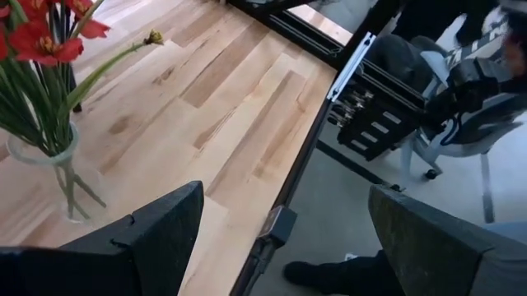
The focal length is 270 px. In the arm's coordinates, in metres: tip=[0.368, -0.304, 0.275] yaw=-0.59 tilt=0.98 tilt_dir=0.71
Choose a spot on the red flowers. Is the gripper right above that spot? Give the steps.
Red flowers: pixel (41, 41)
Where the gripper would land: (190, 280)
Offset right in the image ≈ -0.127 m
Offset up in the image ≈ 0.082 m
Image right, in the arm's axes = (cos(yaw), sin(yaw)) = (cos(-0.59), sin(-0.59)) = (0.831, -0.556)
Image up, in the arm's axes = (-sin(yaw), cos(yaw)) = (0.556, 0.831)
Move = offset right × image right + offset up × image up = -0.127 × (0.831, -0.556) + 0.082 × (0.556, 0.831) = (-0.060, 0.139) m
Goal = tip + move = (0.368, -0.304) + (-0.060, 0.139) = (0.308, -0.165) m
Length of the move = √((-0.060)² + 0.139²) = 0.151 m
Lined up (within 0.02 m)? 0.151 ≥ 0.02, so no
